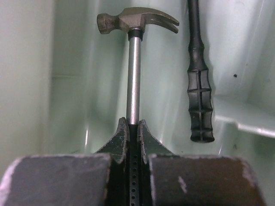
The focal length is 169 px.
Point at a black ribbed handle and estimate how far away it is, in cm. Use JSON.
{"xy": [198, 95], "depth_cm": 16.4}
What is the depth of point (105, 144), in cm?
9.2
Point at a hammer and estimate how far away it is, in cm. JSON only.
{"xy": [134, 76], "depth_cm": 12.5}
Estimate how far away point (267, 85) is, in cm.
15.6
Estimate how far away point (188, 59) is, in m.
0.180
